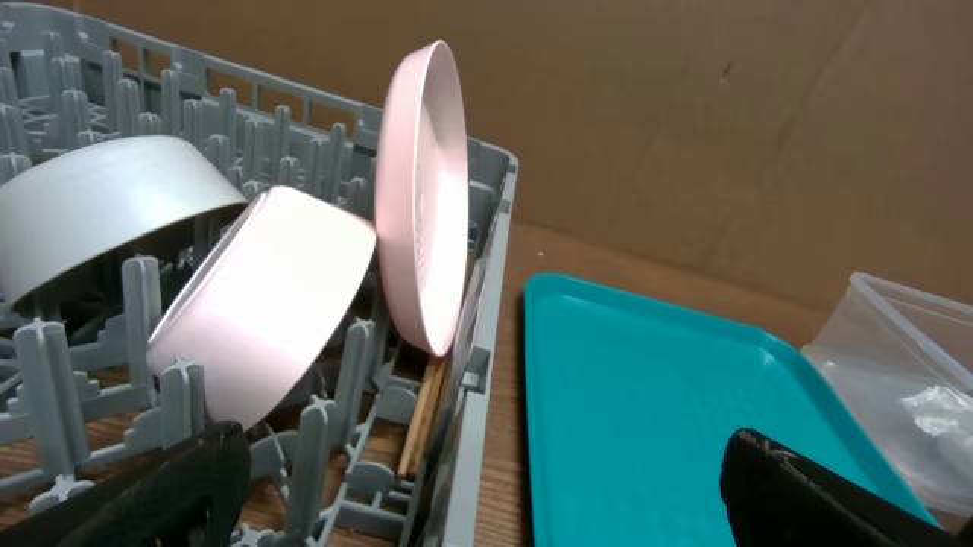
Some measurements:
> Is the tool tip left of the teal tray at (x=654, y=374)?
yes
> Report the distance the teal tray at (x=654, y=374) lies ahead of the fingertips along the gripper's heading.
about 0.269 m
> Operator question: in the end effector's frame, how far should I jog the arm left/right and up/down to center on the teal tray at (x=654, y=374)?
0.141 m right / 0.188 m down
